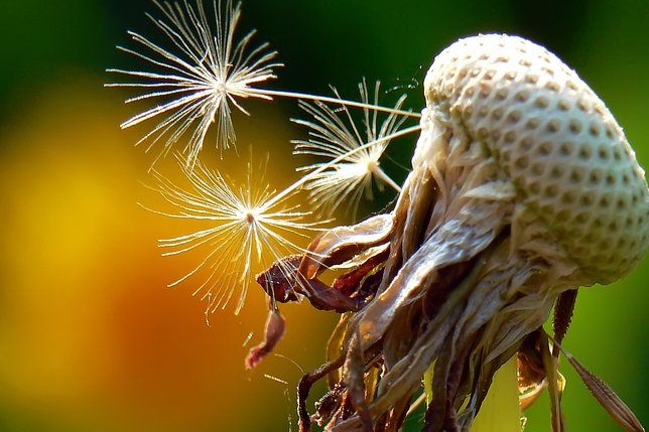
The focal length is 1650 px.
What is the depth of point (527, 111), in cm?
6.2
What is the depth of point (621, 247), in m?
0.064
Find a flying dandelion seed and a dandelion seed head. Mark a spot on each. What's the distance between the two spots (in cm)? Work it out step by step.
Flying dandelion seed: at (203, 76), depth ≈ 7.9 cm
Dandelion seed head: at (548, 151), depth ≈ 6.2 cm
Offset in the image plane ≈ 1.6 cm
Depth offset = 7.9 − 6.2 = 1.7 cm
Straight-line distance = √(offset in the image plane² + depth offset²) = √(1.6² + 1.7²) = 2.3 cm
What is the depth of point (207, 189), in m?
0.077
